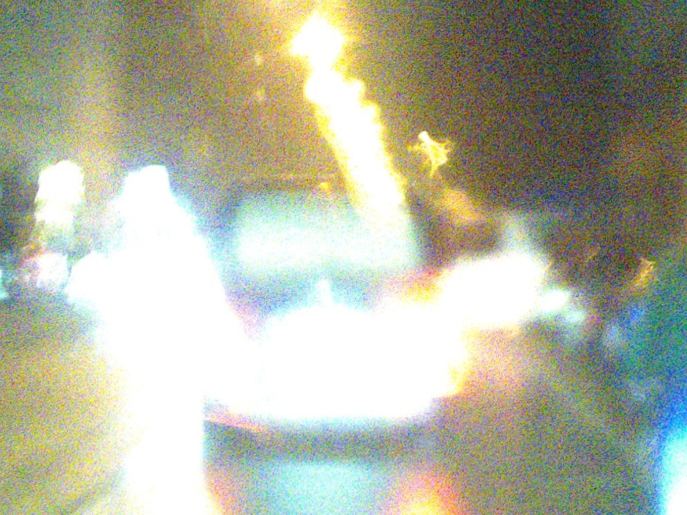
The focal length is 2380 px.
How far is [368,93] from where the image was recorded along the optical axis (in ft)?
203

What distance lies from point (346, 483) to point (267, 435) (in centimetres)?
67

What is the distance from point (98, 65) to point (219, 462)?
61690mm

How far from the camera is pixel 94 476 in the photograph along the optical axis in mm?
15309

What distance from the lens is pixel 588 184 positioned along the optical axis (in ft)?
121

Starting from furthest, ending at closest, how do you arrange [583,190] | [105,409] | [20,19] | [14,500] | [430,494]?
[20,19], [583,190], [105,409], [430,494], [14,500]

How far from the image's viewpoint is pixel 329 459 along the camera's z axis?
17.0 metres

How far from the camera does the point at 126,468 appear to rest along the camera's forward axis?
15565mm

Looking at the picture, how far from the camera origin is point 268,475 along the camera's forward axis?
17.1 m

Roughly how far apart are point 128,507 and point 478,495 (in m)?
2.43

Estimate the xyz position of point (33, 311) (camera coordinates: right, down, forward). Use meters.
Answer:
(-6.54, 1.12, 50.31)

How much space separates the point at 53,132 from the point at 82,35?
3.30 metres

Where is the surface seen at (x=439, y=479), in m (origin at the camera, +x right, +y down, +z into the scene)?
(0.69, 1.58, 17.04)

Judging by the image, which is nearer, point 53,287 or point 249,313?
point 249,313

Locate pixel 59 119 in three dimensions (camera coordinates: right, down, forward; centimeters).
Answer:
(-916, -444, 7694)

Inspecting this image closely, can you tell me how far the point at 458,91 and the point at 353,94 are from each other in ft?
8.94

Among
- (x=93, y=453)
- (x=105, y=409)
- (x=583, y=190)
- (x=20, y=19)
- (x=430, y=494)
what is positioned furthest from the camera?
(x=20, y=19)

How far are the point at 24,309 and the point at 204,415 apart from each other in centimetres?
3334

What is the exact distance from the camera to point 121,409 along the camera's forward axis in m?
20.7

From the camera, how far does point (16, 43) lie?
76.6 metres

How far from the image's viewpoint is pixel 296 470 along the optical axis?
55.6 feet

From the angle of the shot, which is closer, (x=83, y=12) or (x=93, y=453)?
(x=93, y=453)

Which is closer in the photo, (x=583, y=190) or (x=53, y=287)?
(x=583, y=190)
